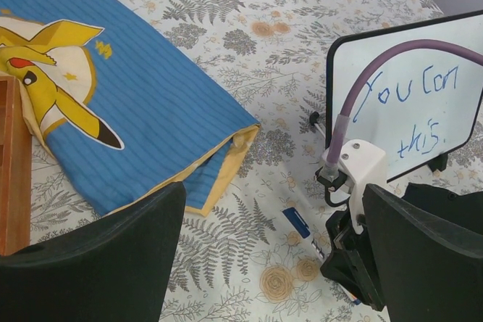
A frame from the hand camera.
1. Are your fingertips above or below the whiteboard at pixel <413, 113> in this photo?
In the photo, the fingertips are below the whiteboard at pixel <413, 113>.
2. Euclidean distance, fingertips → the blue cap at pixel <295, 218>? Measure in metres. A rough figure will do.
approx 0.25 meters
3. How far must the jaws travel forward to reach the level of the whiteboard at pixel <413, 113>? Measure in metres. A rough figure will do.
Something like 0.22 meters.
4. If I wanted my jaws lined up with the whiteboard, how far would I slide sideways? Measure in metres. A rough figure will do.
Something like 0.18 meters to the right.
